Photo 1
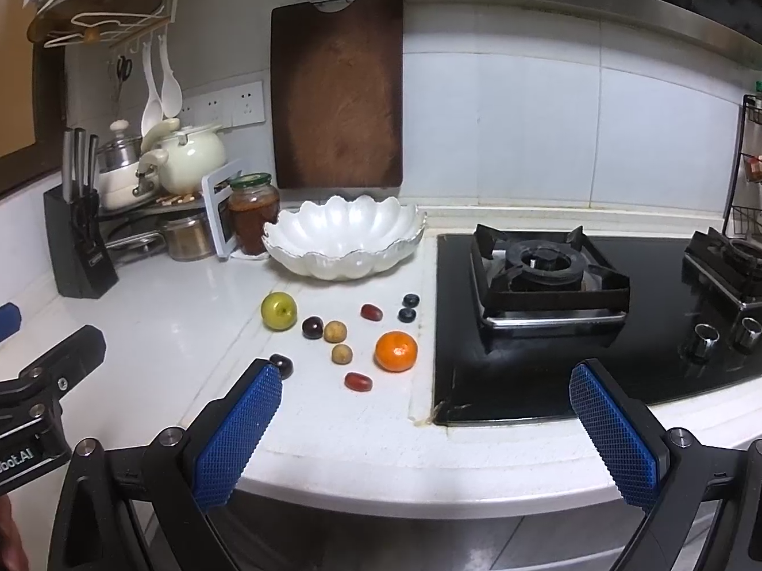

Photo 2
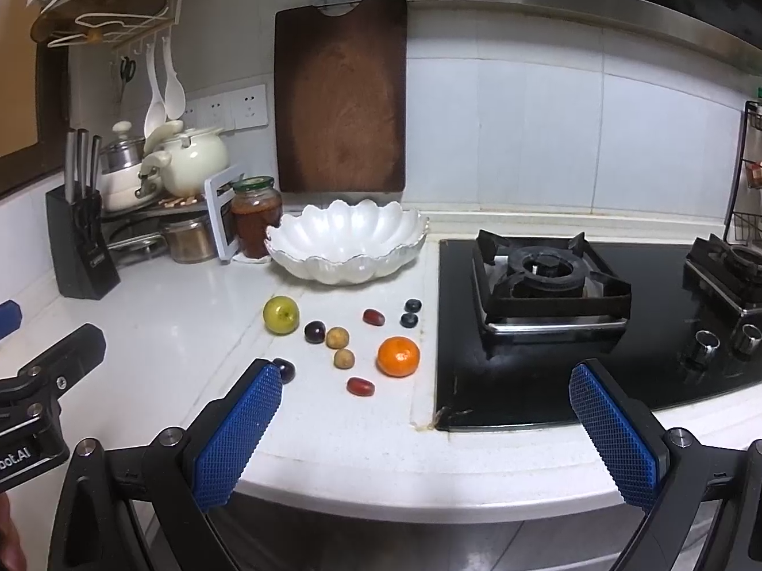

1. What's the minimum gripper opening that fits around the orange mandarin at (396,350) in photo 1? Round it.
approximately 5 centimeters
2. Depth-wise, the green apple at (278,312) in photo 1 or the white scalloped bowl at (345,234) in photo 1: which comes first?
the green apple
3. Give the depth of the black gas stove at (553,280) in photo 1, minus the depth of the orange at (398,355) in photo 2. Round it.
9 centimeters
